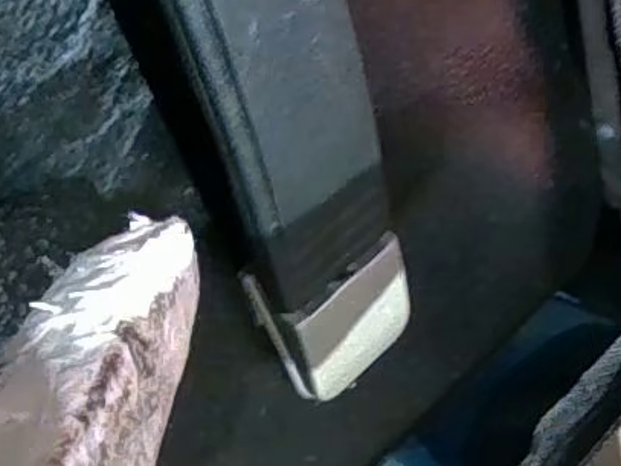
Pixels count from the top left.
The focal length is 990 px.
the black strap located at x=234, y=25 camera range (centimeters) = 14.3
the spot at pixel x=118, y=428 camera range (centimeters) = 9.7
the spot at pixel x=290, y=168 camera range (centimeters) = 16.0
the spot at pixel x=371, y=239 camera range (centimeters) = 18.1
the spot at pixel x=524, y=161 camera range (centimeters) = 21.7
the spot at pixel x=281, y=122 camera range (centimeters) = 15.5
